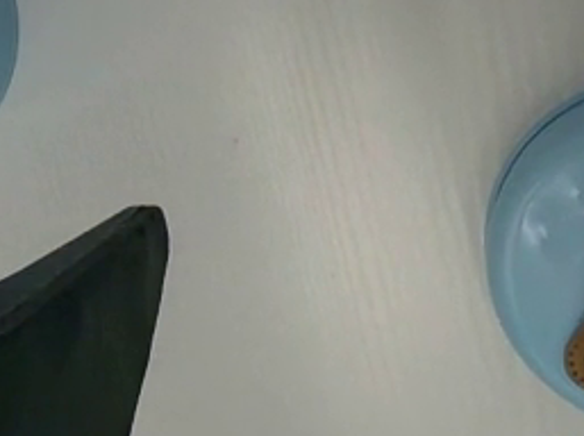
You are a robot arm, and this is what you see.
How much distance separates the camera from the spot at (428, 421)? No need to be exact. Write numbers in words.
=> three hundred fifteen millimetres
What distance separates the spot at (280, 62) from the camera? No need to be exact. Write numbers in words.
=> two hundred eighty-nine millimetres
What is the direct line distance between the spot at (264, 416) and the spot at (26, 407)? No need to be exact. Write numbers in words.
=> two hundred forty-one millimetres
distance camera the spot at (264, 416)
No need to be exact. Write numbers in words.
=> three hundred thirty-eight millimetres
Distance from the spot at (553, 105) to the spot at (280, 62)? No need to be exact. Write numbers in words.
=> eighty-nine millimetres
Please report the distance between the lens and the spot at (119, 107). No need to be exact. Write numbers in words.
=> three hundred sixteen millimetres
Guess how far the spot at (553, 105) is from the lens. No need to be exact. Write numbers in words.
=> two hundred sixty-two millimetres
